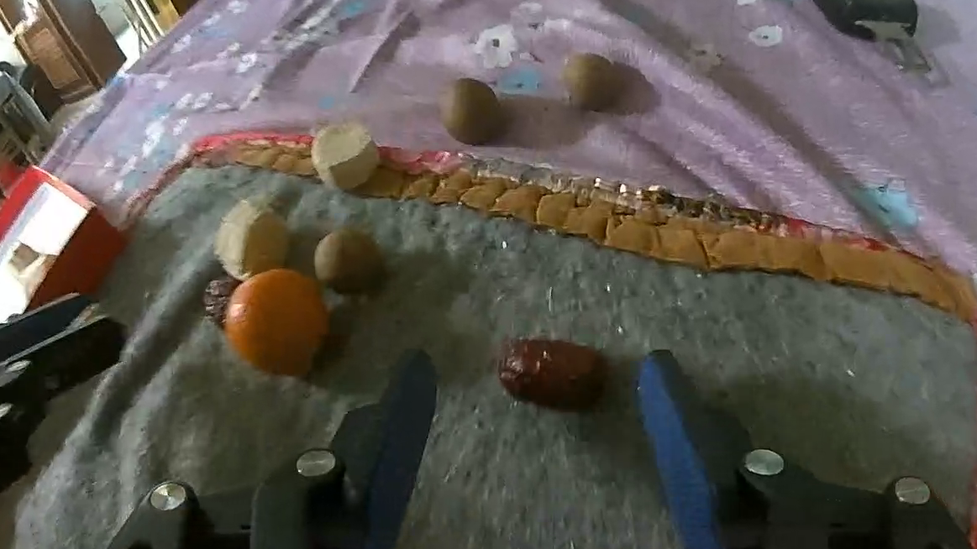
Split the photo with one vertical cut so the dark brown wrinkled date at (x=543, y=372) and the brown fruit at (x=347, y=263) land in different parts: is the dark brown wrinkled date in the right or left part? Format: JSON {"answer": "right"}
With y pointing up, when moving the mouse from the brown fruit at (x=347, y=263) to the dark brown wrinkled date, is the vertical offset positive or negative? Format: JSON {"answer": "negative"}
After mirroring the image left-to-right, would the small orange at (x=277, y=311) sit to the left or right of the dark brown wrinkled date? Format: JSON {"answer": "right"}
